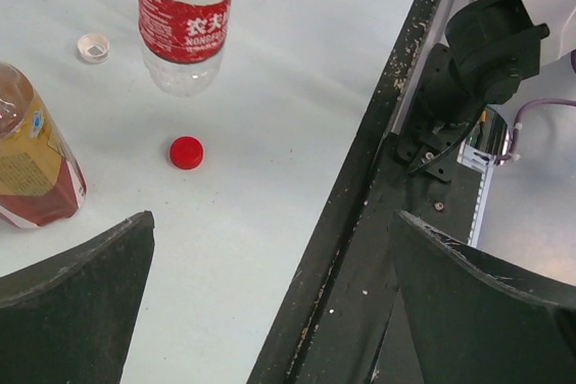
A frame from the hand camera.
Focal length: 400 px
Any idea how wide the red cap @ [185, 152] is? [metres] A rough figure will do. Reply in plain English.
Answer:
The red cap @ [185, 152] has a width of 0.03 m.
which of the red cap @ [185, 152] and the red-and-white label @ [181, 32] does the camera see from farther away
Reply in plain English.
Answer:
Looking at the red cap @ [185, 152] and the red-and-white label @ [181, 32], the one further back is the red cap.
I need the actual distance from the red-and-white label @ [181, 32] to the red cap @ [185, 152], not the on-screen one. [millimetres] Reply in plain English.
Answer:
The Euclidean distance from the red-and-white label @ [181, 32] to the red cap @ [185, 152] measures 154 mm.
